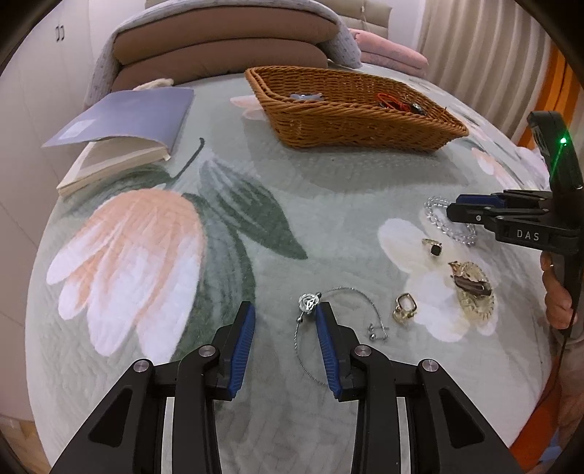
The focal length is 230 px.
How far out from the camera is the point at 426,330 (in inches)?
4.90

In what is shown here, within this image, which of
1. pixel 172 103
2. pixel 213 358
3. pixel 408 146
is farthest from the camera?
pixel 172 103

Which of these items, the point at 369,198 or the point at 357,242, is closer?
the point at 357,242

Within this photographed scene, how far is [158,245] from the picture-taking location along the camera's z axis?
0.487 ft

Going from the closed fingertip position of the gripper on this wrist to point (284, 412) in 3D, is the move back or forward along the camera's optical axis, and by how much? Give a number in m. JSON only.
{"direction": "back", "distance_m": 0.033}

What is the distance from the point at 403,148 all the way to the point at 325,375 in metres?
0.282

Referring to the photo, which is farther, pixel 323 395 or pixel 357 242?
pixel 357 242

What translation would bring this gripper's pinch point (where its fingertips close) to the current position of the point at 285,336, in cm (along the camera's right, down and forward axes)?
(-0.1, 1.5, -0.8)

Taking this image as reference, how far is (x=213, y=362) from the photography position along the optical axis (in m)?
0.071

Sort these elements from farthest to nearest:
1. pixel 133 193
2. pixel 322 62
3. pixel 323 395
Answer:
pixel 322 62, pixel 133 193, pixel 323 395

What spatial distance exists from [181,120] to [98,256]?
8.89 inches

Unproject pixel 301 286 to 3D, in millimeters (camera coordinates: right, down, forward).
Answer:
(9, 23, 140)

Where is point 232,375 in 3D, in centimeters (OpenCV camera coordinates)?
(-1.9, 4.3, 6.7)

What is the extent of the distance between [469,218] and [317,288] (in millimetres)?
165

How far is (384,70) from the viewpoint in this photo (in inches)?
32.74

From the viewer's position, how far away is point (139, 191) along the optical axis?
0.180 metres

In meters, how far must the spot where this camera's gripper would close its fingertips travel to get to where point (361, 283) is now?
0.052

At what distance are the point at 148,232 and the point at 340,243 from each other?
14.9cm

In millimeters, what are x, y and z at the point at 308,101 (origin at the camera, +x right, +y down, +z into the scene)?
(18, -125, 160)

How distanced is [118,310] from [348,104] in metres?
0.247

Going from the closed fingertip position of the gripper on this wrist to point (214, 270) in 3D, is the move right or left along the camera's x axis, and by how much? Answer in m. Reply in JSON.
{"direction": "left", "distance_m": 0.047}

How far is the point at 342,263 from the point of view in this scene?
0.151 meters

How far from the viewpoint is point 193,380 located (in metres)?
0.059

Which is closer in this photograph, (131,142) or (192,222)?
(192,222)

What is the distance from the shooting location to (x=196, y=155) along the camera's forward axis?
0.214m

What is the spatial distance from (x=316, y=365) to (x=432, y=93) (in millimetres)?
1208

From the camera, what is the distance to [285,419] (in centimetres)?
9.5
